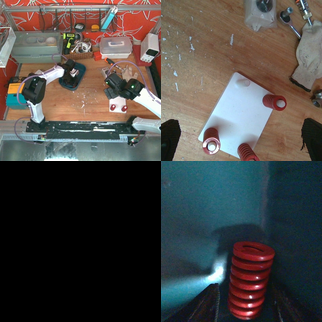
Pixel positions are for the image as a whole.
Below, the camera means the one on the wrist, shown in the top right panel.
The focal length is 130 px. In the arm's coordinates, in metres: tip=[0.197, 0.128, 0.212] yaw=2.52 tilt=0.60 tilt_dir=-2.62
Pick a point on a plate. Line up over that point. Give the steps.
Plate: at (237, 107)
Going straight down, the gripper lands at: (218, 101)
Error right in the image ≈ 0.041 m
Error up in the image ≈ -0.014 m
Image right, in the arm's axes = (cos(yaw), sin(yaw)) = (cos(2.52), sin(2.52)) = (-0.813, 0.582)
Image up, in the arm's axes = (-sin(yaw), cos(yaw)) = (-0.582, -0.813)
Move = error right × image right + error up × image up = 0.041 × (-0.813, 0.582) + (-0.014) × (-0.582, -0.813) = (-0.025, 0.035) m
Goal = tip + move = (0.197, 0.128) + (-0.025, 0.035) = (0.172, 0.163) m
Length of the move = √((-0.025)² + 0.035²) = 0.043 m
Already lined up (within 0.02 m)? 0.043 ≥ 0.02, so no
